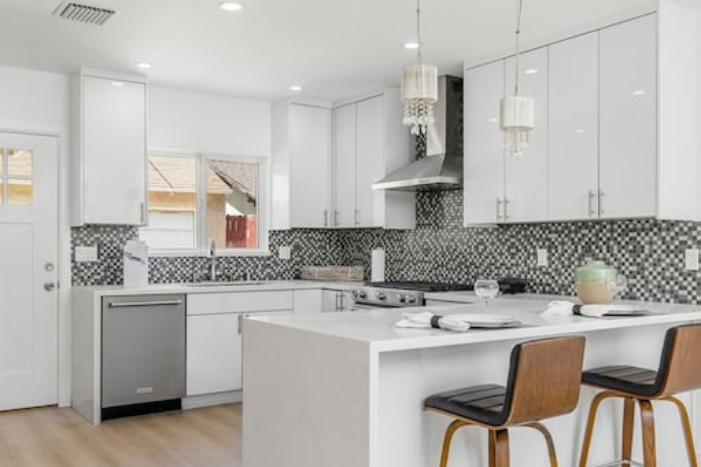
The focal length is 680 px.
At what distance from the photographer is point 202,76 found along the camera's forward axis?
498 cm

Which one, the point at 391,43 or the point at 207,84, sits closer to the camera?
the point at 391,43

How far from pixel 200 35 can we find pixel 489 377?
259cm

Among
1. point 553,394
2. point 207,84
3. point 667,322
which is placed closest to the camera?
point 553,394

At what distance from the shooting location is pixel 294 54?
4.43 meters

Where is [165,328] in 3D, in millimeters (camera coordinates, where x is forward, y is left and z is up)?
(4675, 1296, -667)

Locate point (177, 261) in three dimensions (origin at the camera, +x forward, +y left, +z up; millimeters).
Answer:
(5408, 1395, -227)

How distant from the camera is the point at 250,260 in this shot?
19.1ft

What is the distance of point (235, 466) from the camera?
357cm

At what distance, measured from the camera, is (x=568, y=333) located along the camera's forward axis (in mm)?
2862

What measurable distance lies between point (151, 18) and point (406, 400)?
8.32 ft

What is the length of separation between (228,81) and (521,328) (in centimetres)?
342

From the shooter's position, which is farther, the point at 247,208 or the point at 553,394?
the point at 247,208

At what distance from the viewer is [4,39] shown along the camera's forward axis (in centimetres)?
405

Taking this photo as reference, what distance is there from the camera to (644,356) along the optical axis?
3437 mm

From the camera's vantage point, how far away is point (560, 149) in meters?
4.00

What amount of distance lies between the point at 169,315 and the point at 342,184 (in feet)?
6.29

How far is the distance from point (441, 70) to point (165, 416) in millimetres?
3082

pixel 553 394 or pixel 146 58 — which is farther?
pixel 146 58

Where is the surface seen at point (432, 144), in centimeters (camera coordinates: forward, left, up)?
(505, -60, 65)

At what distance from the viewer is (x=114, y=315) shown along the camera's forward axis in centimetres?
448

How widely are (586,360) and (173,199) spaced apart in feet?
11.7

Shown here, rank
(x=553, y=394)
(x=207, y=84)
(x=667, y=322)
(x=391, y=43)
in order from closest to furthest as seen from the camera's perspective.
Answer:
1. (x=553, y=394)
2. (x=667, y=322)
3. (x=391, y=43)
4. (x=207, y=84)
